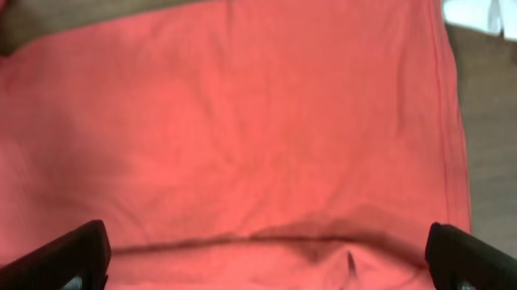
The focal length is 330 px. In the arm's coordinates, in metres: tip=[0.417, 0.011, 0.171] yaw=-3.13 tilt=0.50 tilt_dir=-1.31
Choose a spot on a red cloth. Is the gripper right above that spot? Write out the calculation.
Red cloth: at (235, 124)
Where the gripper would land: (305, 171)
Offset right in the picture ≈ -0.060 m
Offset up in the picture ≈ 0.039 m
Picture right, in the arm's axes = (cos(yaw), sin(yaw)) = (cos(-3.13), sin(-3.13)) = (-1.000, -0.012)
Picture up, in the arm's axes = (-sin(yaw), cos(yaw)) = (0.012, -1.000)
Move = offset right × picture right + offset up × picture up = -0.060 × (-1.000, -0.012) + 0.039 × (0.012, -1.000) = (0.060, -0.038) m
Goal = tip + move = (0.417, 0.011) + (0.060, -0.038) = (0.477, -0.027) m
Length of the move = √(0.060² + (-0.038)²) = 0.071 m
Lined up (within 0.02 m)? 0.071 ≥ 0.02, so no
